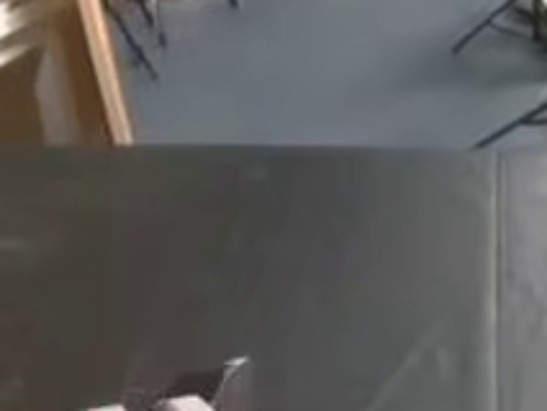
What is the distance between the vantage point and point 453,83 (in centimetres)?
307.9

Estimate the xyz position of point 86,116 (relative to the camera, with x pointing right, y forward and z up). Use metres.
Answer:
(-0.286, 1.354, 0.139)

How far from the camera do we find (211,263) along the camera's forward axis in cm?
50.6

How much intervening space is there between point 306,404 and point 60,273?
7.88 inches

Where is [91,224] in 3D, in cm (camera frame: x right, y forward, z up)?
(-11.6, 56.7, -1.2)

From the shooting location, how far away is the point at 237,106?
314.0 centimetres

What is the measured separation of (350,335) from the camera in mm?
422

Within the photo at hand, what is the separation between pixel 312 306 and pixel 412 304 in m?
0.05

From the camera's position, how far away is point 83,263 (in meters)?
0.52

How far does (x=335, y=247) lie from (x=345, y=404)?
138mm

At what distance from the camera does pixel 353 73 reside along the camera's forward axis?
330.8 cm

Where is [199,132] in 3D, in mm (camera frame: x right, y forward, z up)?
(-245, 2954, 253)

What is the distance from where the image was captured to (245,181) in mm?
596

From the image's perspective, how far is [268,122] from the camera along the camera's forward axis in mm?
2973

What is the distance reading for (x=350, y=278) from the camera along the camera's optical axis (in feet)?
1.53

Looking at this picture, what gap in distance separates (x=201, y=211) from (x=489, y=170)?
0.19m

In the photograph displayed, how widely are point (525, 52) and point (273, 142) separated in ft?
3.87
